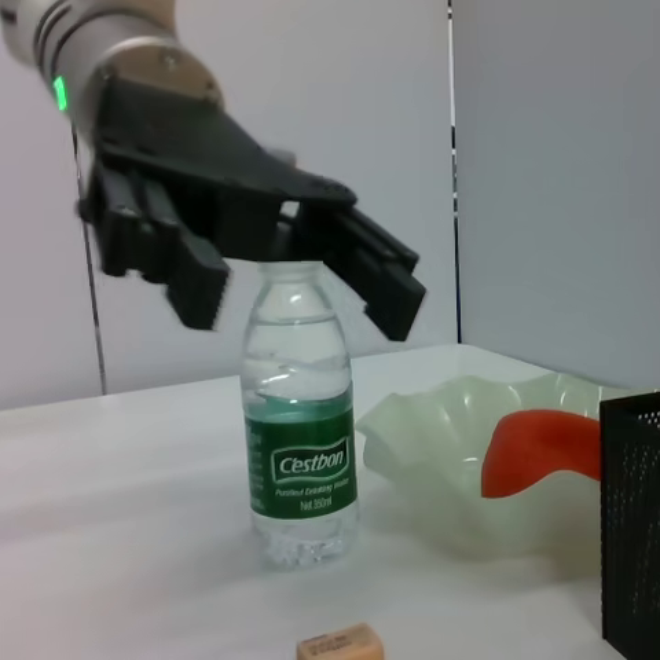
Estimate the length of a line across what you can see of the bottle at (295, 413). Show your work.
Actual span ≈ 5.6 cm
Endpoints: (245, 417), (352, 409)
Span in the image = √((352 − 245)² + (417 − 409)²) = 107 px
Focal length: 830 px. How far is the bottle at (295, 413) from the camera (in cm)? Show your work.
Distance = focal length × actual span / span in the image = 830 × 5.6 / 107 = 43.4 cm
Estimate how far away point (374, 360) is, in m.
0.943
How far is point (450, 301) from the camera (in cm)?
102.0
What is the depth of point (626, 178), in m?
0.748
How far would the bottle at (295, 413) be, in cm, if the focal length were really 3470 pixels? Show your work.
Distance = focal length × actual span / span in the image = 3470 × 5.6 / 107 = 181.6 cm
